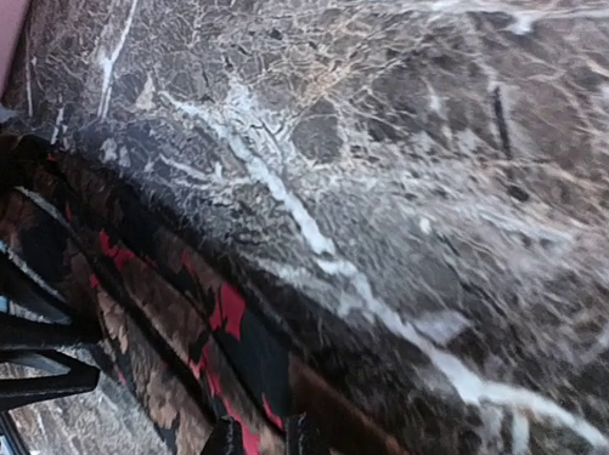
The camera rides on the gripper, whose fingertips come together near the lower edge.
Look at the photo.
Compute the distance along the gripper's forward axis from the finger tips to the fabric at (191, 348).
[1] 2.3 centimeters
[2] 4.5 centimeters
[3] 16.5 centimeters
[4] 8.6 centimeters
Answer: 2
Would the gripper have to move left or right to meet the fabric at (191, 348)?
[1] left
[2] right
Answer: 1
